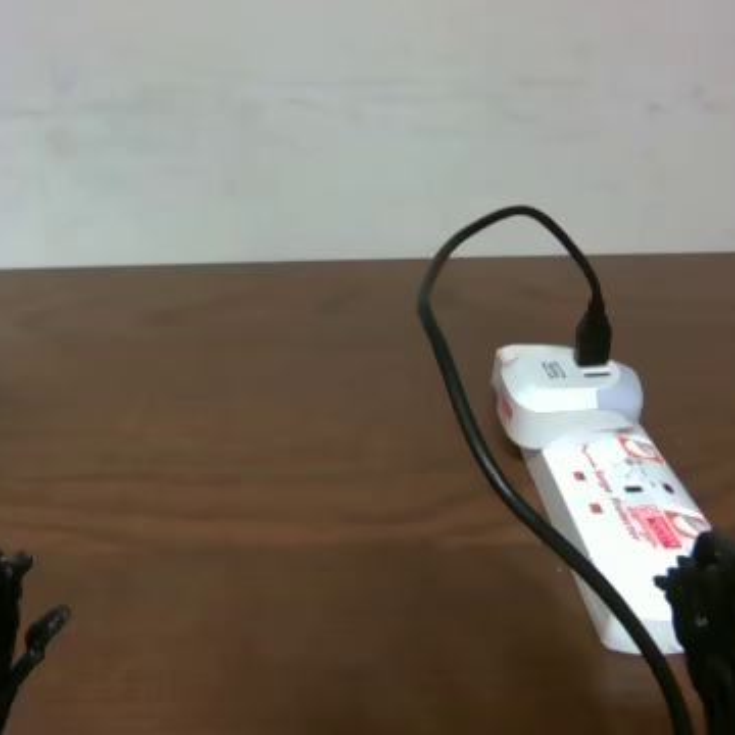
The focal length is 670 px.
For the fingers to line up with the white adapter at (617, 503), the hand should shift thirteen centimetres to the right.
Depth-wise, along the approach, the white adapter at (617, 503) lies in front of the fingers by eighteen centimetres.
